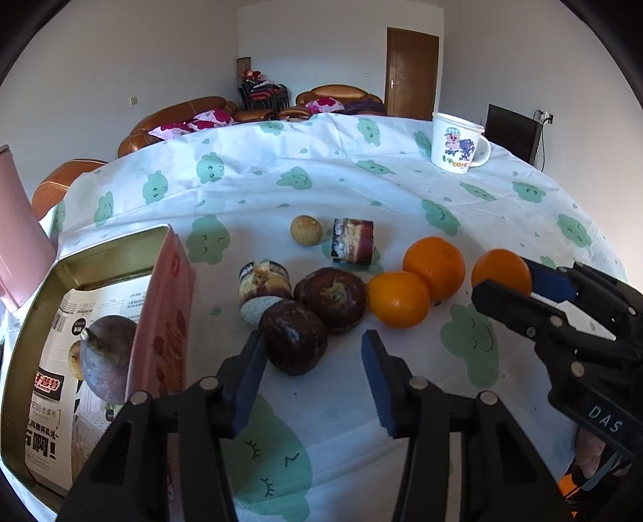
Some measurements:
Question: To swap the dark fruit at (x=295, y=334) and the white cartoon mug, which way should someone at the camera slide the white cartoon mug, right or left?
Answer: left

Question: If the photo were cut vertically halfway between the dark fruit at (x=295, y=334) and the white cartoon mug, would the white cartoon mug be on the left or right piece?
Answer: right

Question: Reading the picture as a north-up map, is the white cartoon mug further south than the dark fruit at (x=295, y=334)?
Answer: no

